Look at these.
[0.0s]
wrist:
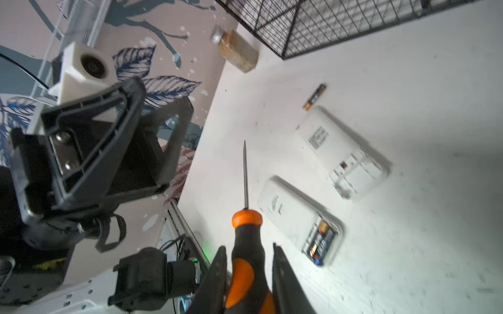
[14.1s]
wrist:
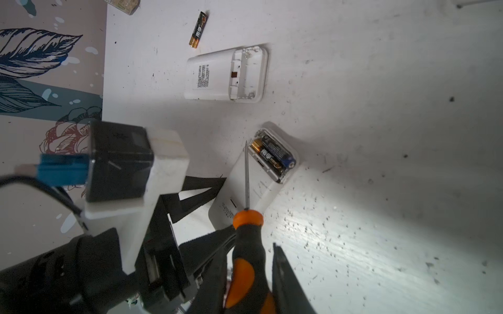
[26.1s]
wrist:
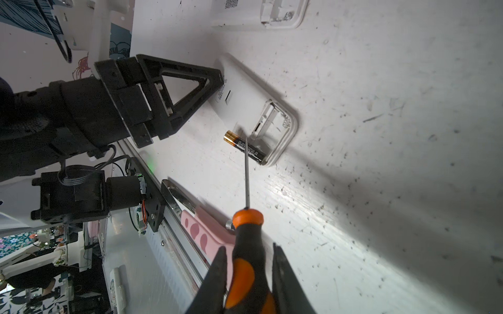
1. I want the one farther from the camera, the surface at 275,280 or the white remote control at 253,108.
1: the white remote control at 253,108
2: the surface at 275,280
1
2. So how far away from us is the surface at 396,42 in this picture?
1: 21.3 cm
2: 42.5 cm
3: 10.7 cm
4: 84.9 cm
3
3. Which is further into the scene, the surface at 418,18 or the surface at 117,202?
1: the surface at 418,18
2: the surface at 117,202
2
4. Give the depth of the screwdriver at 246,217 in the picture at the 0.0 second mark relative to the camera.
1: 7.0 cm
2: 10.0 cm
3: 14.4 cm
2
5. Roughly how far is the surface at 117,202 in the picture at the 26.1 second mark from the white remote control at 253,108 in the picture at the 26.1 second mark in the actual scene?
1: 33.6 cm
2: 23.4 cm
1
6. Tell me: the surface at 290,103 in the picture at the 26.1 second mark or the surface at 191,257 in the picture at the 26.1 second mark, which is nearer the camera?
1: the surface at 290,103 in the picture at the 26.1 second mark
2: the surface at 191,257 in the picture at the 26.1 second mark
1
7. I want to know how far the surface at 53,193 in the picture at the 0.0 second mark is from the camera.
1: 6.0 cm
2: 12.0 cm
2
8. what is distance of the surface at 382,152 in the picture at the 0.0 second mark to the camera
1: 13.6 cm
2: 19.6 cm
2
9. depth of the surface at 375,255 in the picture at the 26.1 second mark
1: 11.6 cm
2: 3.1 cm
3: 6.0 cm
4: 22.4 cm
1
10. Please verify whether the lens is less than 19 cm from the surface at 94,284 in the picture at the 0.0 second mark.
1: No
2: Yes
1
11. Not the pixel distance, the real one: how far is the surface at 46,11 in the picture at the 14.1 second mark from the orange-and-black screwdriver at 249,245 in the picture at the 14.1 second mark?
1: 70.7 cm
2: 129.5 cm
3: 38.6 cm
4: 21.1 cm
1
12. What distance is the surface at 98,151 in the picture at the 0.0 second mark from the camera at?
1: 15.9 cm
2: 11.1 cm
2
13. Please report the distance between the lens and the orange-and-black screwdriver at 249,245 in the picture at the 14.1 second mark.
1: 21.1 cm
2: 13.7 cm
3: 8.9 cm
3
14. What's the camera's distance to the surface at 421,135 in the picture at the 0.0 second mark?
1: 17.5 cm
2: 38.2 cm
1
